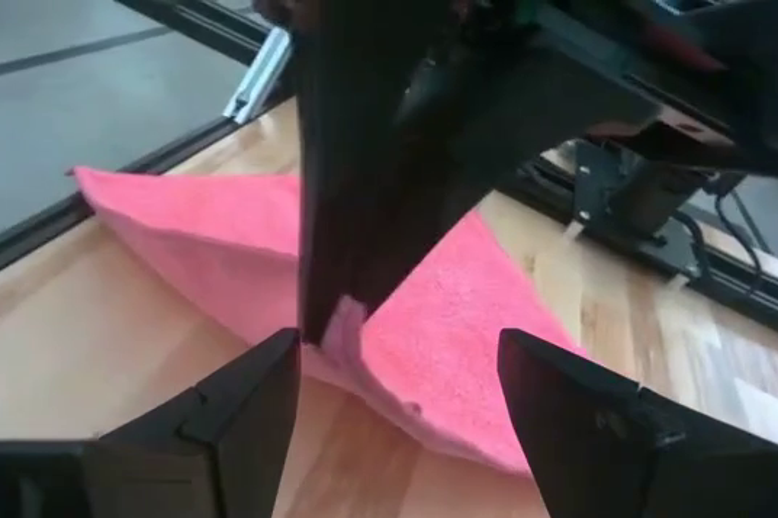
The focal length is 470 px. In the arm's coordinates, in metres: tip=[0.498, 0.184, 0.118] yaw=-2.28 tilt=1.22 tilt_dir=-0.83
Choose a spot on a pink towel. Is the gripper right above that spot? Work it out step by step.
Pink towel: pixel (443, 305)
Spot straight below the gripper: below the image
Offset right in the image ≈ 0.085 m
Offset up in the image ≈ 0.137 m
Image right, in the arm's axes = (cos(yaw), sin(yaw)) = (cos(-2.28), sin(-2.28)) = (-0.651, -0.759)
Image up, in the arm's axes = (-sin(yaw), cos(yaw)) = (0.759, -0.651)
Move = offset right * image right + offset up * image up = 0.085 * (-0.651, -0.759) + 0.137 * (0.759, -0.651) = (0.049, -0.154) m
New position = tip + move = (0.498, 0.184) + (0.049, -0.154) = (0.547, 0.030) m
Distance to move = sqrt(0.049^2 + (-0.154)^2) = 0.162 m
Lined up (within 0.02 m)? 0.162 >= 0.02, so no
